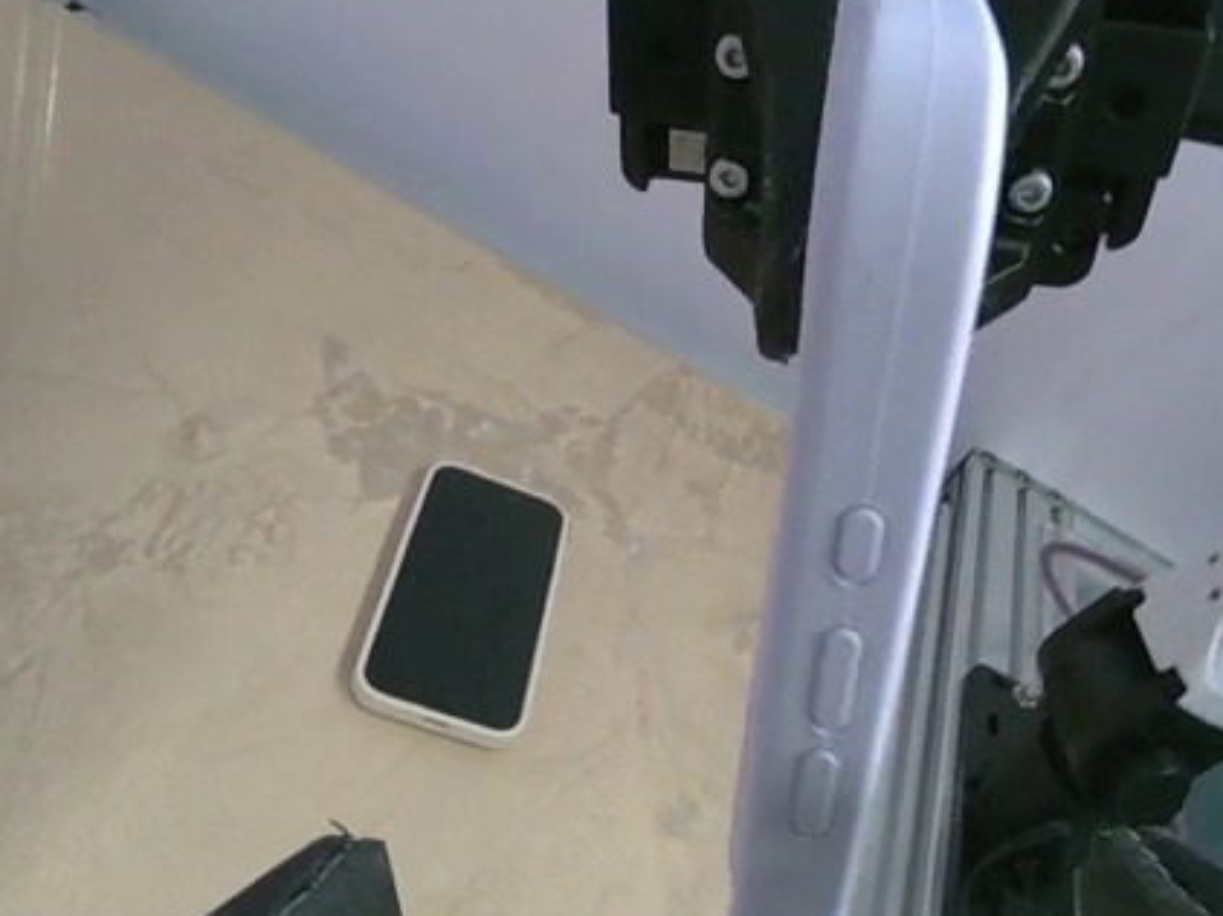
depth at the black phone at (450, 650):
49.6 centimeters
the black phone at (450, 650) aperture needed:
7.6 centimeters
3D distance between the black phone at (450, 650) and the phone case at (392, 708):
3.9 centimeters
